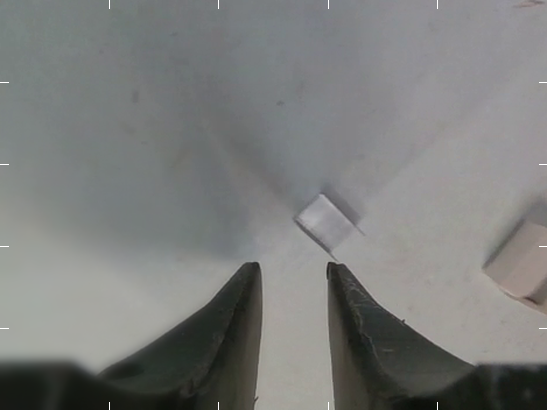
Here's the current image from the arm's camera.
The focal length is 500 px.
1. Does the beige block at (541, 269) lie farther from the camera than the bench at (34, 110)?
Yes
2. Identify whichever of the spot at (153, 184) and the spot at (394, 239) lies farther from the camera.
The spot at (394, 239)
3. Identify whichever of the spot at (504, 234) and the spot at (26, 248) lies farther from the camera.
The spot at (504, 234)
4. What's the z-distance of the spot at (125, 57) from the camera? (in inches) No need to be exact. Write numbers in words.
Four inches
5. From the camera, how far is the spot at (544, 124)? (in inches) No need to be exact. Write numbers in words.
Seven inches
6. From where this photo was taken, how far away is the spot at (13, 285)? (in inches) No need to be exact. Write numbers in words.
Five inches
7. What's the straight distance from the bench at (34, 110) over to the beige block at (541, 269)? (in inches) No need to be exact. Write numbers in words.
Seven inches
